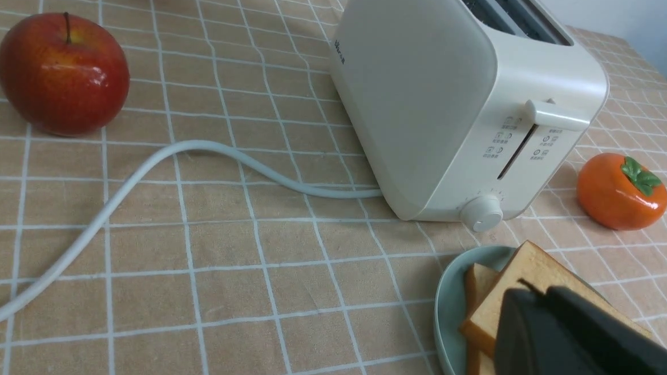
> How much distance lies between the surface at 478,322 and the surface at 20,288, point to point? Reply in plain English.
Close to 26.6cm.
> Is it the case that the surface at 651,40 lies farther from the camera than the surface at 389,99?
yes
> Is it the case that the surface at 476,131 is closer to the camera than the surface at 366,56?
yes
> How far does the camera sit from the surface at 478,322? Reply in plain English.
It's roughly 32.8cm from the lens.
